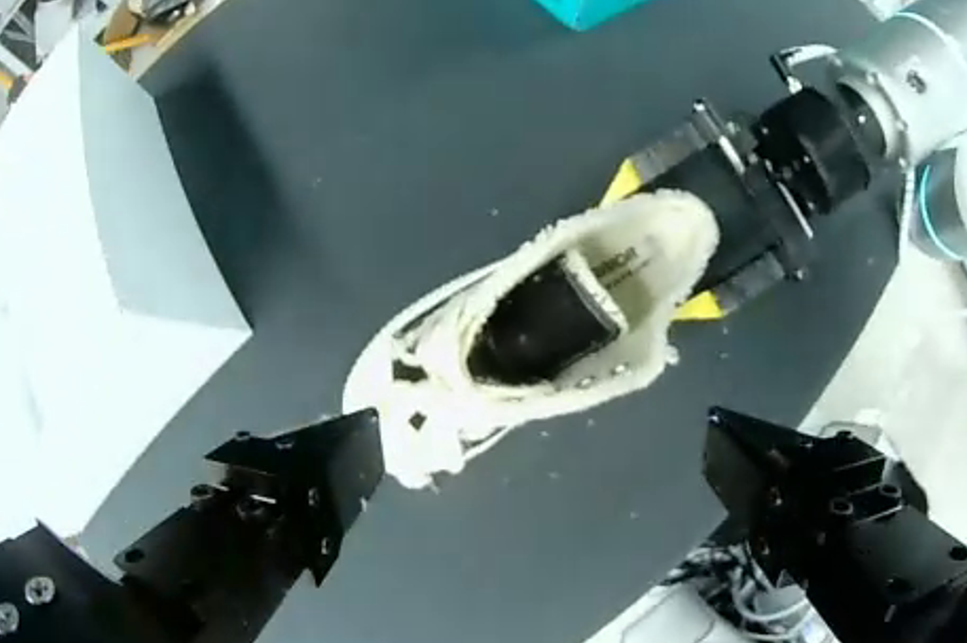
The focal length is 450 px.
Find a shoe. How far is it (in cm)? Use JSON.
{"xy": [551, 333], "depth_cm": 22.6}
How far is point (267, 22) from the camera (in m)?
0.323
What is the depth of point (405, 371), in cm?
22.2
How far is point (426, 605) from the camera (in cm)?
25.1
